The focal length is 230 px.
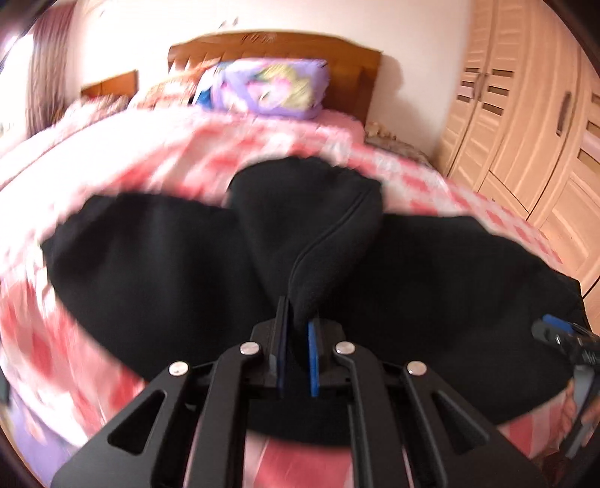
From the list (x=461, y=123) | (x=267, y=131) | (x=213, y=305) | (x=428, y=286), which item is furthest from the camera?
(x=461, y=123)

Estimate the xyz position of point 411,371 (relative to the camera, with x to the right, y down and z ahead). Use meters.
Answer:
(0.039, 0.043, 0.066)

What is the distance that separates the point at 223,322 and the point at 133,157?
41.8 centimetres

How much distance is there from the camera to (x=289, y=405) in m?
0.121

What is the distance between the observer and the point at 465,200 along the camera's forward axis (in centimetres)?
41.0

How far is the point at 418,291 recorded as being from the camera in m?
0.192

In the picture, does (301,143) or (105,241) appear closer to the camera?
(105,241)

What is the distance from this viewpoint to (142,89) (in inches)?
42.77

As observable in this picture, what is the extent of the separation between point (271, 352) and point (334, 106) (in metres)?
1.650

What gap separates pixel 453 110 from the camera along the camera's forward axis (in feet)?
3.999

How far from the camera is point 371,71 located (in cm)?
119.4

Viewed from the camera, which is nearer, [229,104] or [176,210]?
[176,210]

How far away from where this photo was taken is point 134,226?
8.10 inches

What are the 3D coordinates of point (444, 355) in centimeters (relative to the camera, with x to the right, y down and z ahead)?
(12.2, 8.9, 15.2)

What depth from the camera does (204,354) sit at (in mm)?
137

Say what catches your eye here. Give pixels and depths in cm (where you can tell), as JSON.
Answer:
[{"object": "pale wardrobe", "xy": [533, 113]}, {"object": "pink-and-white checked sheet", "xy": [499, 210]}, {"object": "purple pillow", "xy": [270, 88], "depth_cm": 91.7}, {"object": "wooden headboard", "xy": [278, 45]}]

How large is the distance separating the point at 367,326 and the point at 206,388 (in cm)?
13.1

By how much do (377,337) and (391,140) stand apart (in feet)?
5.438
